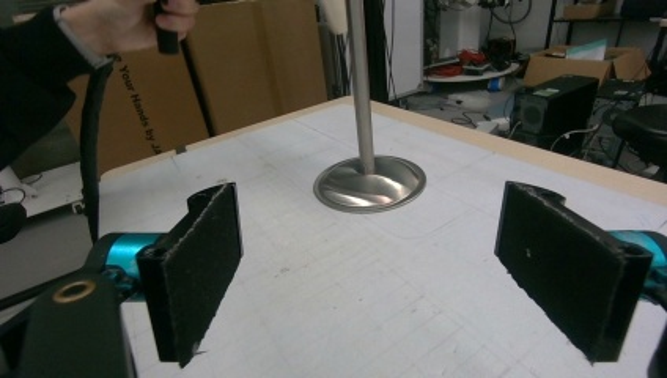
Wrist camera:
From the lens, the spot at pixel (340, 150) is about 55.8 centimetres away.
The distance between the lens and the spot at pixel (661, 170) is 98.0 centimetres.
The actual distance between the spot at pixel (661, 170) and the spot at pixel (235, 111) is close to 196.1 centimetres.
The z-distance from the camera to the spot at pixel (191, 249) is 7.5 centimetres.
Seen from the camera, the spot at pixel (417, 257) lies at a depth of 31.7 centimetres.
